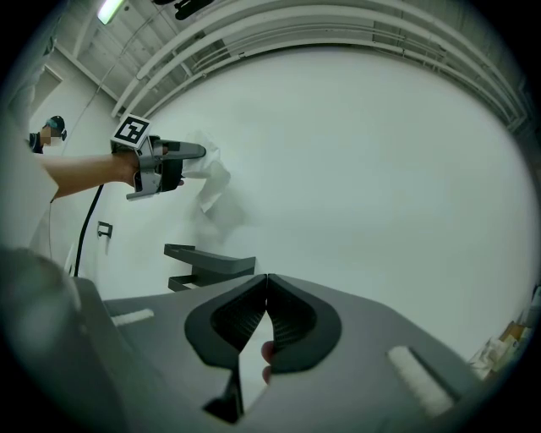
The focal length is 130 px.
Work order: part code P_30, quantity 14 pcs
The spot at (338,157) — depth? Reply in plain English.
The spot at (338,157) sits about 27.1cm away.
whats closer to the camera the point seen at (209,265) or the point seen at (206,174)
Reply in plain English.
The point seen at (209,265), I think.
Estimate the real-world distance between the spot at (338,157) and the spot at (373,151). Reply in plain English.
Around 9.7cm, point to point.
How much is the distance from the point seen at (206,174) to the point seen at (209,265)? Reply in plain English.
They're about 19.8cm apart.
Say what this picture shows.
A wide-angle view shows an arm with a grey gripper device holding a crumpled white sheet against a large pale surface.
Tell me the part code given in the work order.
P_30
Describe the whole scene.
A large, plain pale surface fills most of the view, with pipes or rails and a bright light overhead. On the left, an arm wearing a grey device with a black-and-white square marker holds a crumpled white sheet. Dark gripper jaws are in the foreground, and some clutter sits at the lower right edge.
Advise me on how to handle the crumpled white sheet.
Pinch it gently between the jaws, since it looks thin and floppy and could slip or tear.
